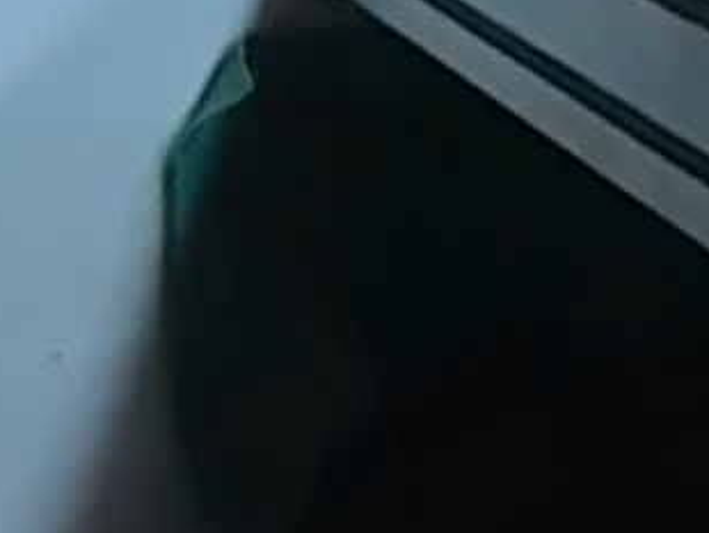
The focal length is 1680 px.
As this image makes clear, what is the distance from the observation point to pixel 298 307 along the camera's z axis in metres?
0.71

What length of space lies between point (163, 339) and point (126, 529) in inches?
3.71

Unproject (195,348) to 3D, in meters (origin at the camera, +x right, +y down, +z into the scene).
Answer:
(-0.067, 0.035, 0.712)

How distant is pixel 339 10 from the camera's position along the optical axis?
0.63m

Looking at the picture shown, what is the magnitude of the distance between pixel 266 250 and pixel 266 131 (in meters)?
0.07

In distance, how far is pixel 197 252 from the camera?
679 millimetres

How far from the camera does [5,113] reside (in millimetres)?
609

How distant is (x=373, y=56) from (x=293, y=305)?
12.4 cm

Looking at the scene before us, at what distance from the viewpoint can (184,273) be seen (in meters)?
0.69

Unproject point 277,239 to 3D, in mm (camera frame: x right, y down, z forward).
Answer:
(-31, -11, 688)

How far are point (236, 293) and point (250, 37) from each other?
12.7 centimetres

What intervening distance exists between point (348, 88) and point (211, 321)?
0.12 metres

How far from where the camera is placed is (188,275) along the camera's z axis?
68.5 centimetres

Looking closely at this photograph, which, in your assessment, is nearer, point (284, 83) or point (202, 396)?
point (284, 83)

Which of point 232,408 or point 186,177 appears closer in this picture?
point 186,177

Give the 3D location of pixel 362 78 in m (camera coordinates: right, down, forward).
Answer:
(0.003, -0.072, 0.645)

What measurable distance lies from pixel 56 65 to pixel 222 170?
0.08 m

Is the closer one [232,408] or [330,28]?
[330,28]

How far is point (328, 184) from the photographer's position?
67.5cm

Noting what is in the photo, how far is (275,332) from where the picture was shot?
2.344ft

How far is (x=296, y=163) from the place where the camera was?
2.171ft
